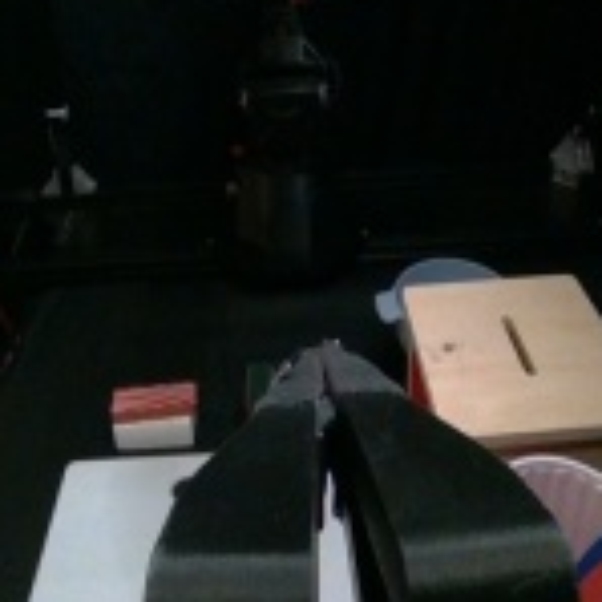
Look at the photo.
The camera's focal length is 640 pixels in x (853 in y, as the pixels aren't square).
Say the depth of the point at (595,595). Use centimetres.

33.1 centimetres or so.

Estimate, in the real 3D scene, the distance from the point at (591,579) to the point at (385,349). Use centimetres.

The distance is about 35.3 centimetres.

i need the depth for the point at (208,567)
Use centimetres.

Around 7.4 centimetres.

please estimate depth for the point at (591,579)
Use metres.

That's 0.337 metres.

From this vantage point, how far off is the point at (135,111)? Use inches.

The camera is 35.1 inches from the point at (135,111).

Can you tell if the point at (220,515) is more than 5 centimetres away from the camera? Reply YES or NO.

YES

